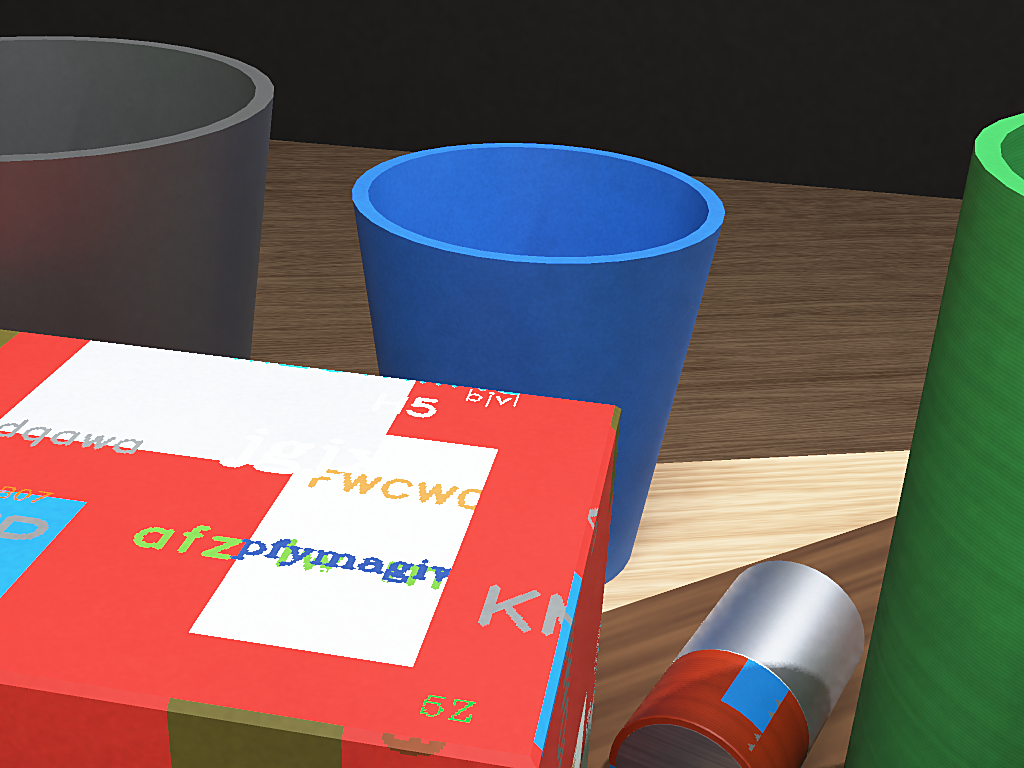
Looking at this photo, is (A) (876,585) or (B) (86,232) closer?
(B) (86,232)

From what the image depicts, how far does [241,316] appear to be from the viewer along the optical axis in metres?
0.222

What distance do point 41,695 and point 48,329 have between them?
90 millimetres

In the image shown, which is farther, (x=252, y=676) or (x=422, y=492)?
(x=422, y=492)

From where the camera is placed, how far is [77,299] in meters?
0.192

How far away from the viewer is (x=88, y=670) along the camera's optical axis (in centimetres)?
11.6

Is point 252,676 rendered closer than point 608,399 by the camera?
Yes

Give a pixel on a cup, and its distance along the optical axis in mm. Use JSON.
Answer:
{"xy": [538, 301], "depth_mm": 223}

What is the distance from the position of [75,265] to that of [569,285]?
0.079 meters

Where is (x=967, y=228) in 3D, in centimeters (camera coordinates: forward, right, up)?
(15.6, 5.4, 1.8)

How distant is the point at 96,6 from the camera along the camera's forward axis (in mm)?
3126

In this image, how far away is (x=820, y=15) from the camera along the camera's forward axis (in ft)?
9.550

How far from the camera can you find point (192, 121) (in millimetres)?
243

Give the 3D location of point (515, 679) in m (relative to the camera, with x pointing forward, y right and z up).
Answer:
(0.117, 0.000, -0.026)

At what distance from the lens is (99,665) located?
0.116 meters

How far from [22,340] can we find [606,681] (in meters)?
0.122

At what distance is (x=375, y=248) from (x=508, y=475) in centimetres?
9.6

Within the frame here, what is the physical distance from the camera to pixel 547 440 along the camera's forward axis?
6.18 inches
